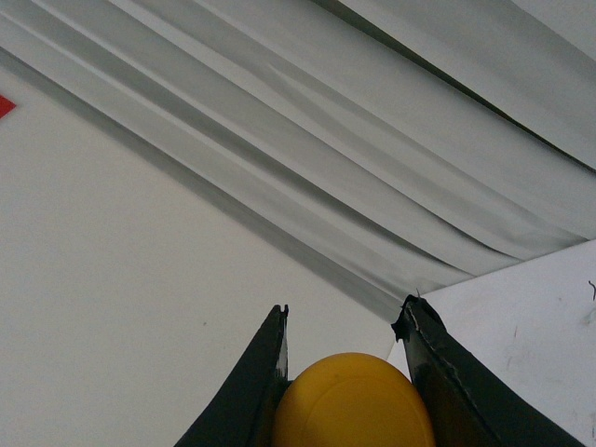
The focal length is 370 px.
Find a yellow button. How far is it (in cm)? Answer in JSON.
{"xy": [352, 400], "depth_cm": 7.6}
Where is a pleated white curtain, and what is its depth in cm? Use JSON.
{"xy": [391, 140], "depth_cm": 51.9}
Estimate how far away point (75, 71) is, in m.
0.739
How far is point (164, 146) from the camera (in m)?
0.827
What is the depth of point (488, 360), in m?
0.581
